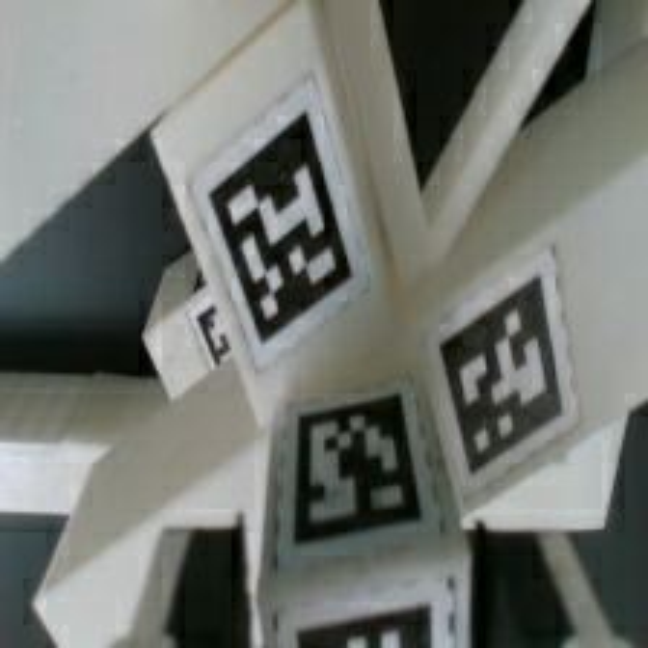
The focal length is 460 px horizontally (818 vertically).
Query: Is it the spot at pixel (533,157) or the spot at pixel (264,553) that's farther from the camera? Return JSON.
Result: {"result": "spot at pixel (533,157)"}
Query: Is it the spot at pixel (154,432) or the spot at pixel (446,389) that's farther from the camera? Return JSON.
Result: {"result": "spot at pixel (154,432)"}
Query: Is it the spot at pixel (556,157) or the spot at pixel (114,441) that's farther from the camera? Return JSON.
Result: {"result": "spot at pixel (114,441)"}
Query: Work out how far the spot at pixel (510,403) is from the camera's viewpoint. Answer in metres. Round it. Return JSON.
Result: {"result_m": 0.10}
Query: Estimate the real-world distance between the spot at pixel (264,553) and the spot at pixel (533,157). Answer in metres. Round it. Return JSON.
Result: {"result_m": 0.08}
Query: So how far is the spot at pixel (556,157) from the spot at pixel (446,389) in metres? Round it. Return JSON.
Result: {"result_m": 0.04}
